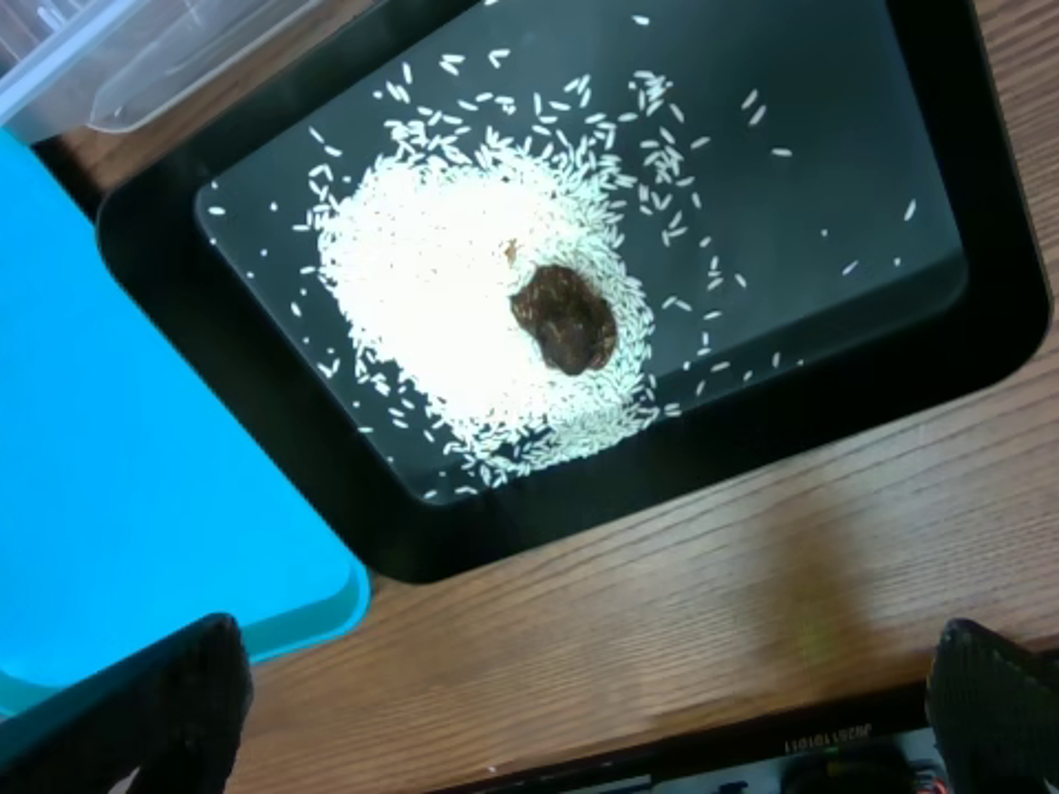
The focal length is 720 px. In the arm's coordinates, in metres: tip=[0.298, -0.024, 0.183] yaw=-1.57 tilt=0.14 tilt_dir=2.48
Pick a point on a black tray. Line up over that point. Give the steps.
Black tray: pixel (932, 327)
Where the gripper would land: (632, 227)
Error right in the image: about 0.109 m
Error up in the image: about -0.032 m
Image right, in the arm's axes = (cos(yaw), sin(yaw)) = (cos(-1.57), sin(-1.57)) = (0.001, -1.000)
Image up, in the arm's axes = (-sin(yaw), cos(yaw)) = (1.000, 0.001)
Move = error right * image right + error up * image up = 0.109 * (0.001, -1.000) + (-0.032) * (1.000, 0.001) = (-0.032, -0.109) m
Goal = tip + move = (0.298, -0.024) + (-0.032, -0.109) = (0.266, -0.133) m
Distance to move = sqrt((-0.032)^2 + (-0.109)^2) = 0.114 m
Already lined up (within 0.02 m)? 0.114 >= 0.02, so no
